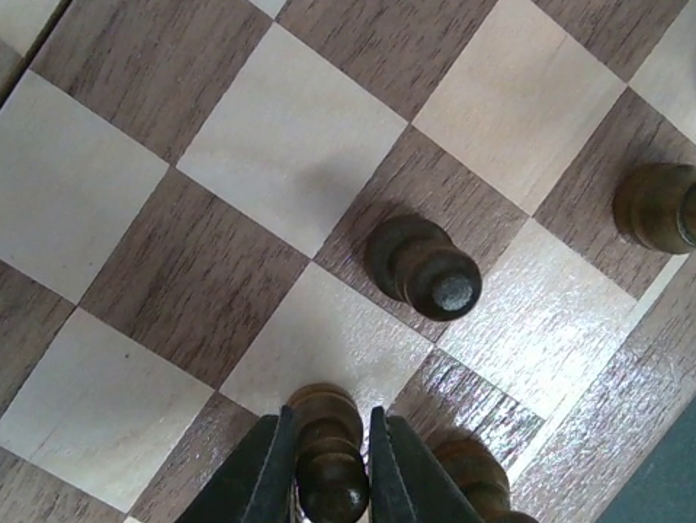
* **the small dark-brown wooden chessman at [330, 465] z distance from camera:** 0.087 m
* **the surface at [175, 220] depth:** 0.100 m
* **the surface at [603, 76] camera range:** 0.107 m
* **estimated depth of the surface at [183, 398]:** 0.107 m
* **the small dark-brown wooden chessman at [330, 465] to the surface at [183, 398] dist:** 0.035 m
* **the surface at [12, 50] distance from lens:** 0.091 m
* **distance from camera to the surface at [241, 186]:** 0.101 m
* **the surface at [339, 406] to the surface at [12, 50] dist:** 0.083 m
